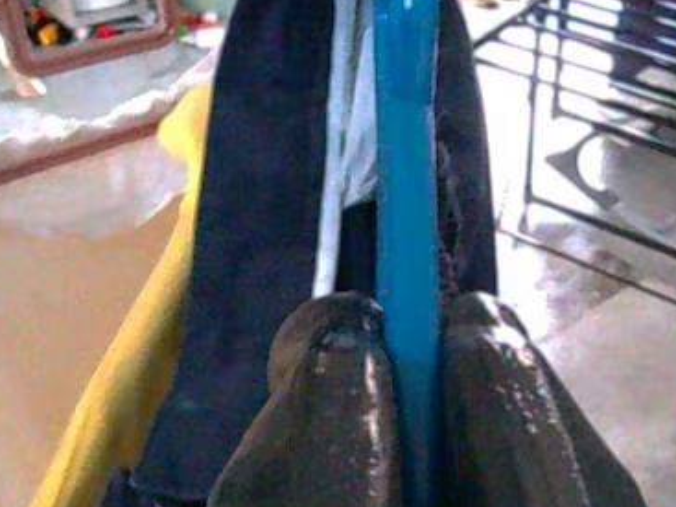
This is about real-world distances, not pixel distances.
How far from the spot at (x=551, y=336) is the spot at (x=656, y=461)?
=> Close to 0.264 meters.
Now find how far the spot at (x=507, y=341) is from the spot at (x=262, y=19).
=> Somewhere around 0.118 meters.
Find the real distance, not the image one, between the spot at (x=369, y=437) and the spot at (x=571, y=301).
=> Roughly 1.278 meters in a straight line.
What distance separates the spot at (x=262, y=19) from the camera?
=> Approximately 0.171 meters.
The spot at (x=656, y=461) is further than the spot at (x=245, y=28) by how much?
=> About 0.858 meters.
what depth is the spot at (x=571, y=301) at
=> Estimated at 1.277 meters.
